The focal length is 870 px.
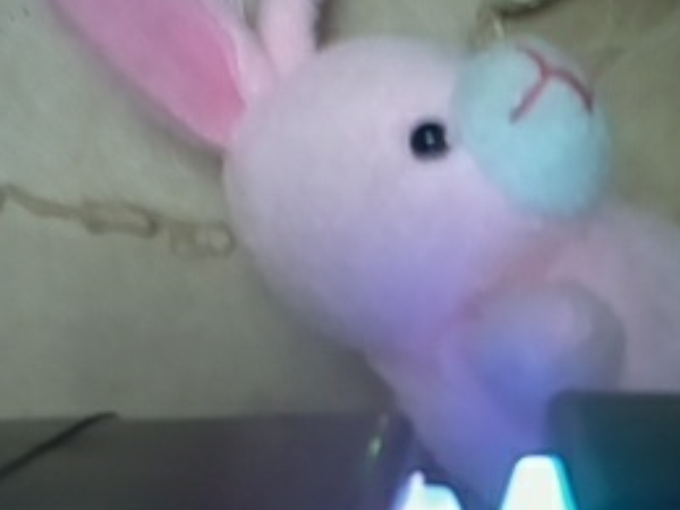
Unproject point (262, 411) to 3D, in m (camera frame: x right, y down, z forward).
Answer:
(-0.010, 0.021, 0.119)

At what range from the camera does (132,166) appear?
0.116 meters

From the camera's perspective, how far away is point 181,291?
0.118 metres

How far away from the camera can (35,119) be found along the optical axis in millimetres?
115

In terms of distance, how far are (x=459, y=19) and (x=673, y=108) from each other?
0.108ft

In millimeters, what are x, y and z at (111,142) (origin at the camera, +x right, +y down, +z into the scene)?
(-30, -15, 116)

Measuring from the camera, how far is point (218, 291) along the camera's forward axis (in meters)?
0.118

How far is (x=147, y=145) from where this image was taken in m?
0.116

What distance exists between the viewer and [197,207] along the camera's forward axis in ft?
0.385

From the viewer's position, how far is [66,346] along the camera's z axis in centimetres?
11.8

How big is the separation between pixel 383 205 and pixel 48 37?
0.179 ft

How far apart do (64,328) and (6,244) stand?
0.013 m

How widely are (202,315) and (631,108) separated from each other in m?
0.065

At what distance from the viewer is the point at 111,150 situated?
0.381 feet

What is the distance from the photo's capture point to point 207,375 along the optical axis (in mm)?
119

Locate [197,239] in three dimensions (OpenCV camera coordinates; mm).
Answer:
(-19, -2, 117)
